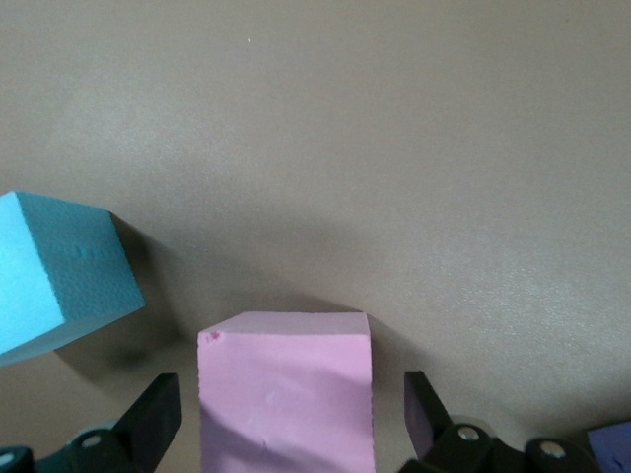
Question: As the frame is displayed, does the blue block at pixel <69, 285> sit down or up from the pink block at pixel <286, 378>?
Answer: Up

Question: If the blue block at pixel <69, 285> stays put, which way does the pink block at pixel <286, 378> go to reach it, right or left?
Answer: Left

